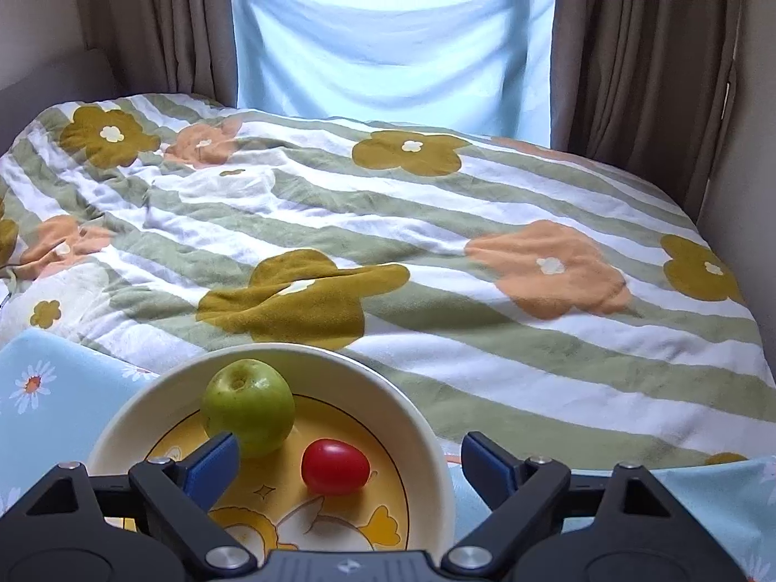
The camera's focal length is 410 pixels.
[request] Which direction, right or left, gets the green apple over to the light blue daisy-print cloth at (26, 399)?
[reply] left
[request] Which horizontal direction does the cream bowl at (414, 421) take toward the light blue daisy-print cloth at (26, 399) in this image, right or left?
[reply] left
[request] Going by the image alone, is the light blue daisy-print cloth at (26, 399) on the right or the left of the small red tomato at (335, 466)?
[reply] left
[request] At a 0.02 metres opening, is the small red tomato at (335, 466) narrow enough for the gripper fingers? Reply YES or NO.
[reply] NO.
